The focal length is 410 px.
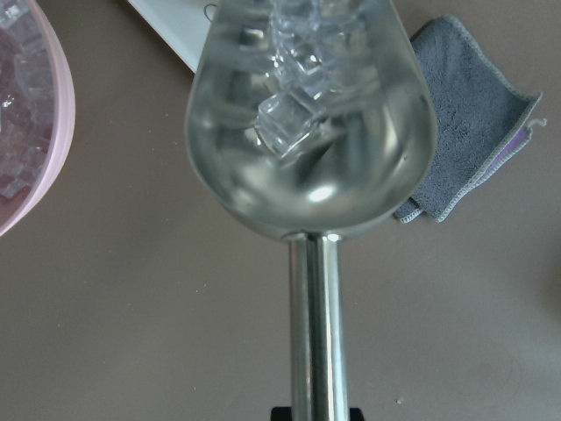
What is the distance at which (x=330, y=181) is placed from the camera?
13.7 centimetres

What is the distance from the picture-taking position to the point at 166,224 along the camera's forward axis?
0.328 metres

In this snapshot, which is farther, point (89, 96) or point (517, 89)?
point (517, 89)

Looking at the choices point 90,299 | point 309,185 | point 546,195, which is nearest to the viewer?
point 309,185

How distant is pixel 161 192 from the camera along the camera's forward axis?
324 mm

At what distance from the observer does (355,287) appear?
0.352 m

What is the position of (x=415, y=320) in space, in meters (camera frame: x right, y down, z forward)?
(0.120, 0.100, 0.362)

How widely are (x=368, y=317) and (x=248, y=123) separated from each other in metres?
0.260

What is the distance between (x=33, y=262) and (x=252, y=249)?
0.174m

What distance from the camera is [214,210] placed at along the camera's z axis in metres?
0.330

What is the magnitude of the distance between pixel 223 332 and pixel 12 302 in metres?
0.171

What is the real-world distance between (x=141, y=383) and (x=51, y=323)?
0.090m

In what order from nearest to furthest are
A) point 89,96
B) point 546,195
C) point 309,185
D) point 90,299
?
1. point 309,185
2. point 89,96
3. point 90,299
4. point 546,195

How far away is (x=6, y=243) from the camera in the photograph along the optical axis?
318 mm

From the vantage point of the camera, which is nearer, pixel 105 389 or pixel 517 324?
pixel 105 389

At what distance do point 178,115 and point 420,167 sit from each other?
0.194 metres

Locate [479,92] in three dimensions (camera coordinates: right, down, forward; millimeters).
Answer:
(161, -95, 329)

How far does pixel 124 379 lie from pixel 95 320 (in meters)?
0.057

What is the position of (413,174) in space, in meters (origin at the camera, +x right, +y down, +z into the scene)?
(0.055, -0.014, 0.168)

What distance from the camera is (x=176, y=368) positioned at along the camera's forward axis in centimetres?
34.7

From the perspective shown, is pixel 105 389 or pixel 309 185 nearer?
pixel 309 185

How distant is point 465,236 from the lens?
0.355 metres

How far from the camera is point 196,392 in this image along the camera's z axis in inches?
13.86
